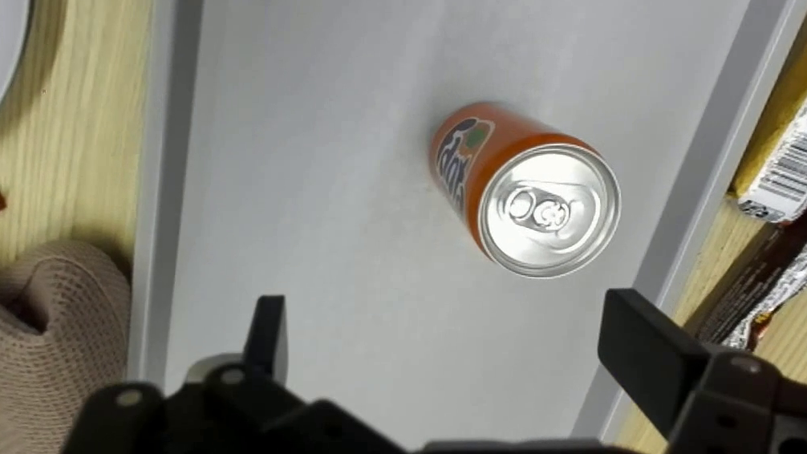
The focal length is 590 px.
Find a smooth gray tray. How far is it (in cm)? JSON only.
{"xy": [330, 167], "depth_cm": 31.9}
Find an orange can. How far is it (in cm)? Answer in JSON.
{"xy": [525, 190], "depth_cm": 22.0}
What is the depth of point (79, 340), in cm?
29.4
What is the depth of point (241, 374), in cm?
11.3
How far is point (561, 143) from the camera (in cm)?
21.3
